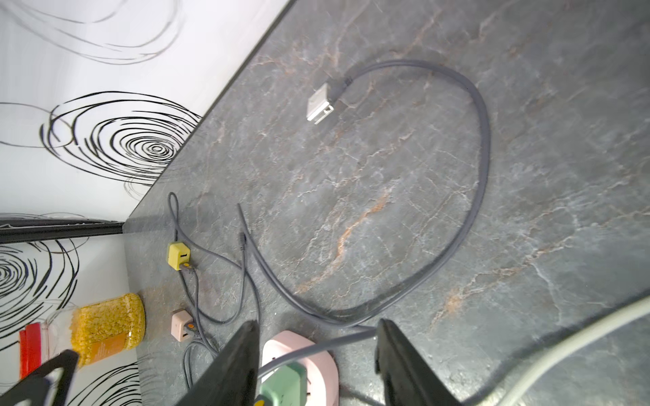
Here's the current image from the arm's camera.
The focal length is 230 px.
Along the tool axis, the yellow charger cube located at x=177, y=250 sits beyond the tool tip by 29.6 cm.
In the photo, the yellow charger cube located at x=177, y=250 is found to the left of the gripper.
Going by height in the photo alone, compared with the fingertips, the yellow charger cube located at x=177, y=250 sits higher.
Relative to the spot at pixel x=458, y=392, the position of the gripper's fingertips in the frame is higher.
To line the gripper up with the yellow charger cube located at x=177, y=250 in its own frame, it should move 28.1 cm to the left and 19.0 cm down.
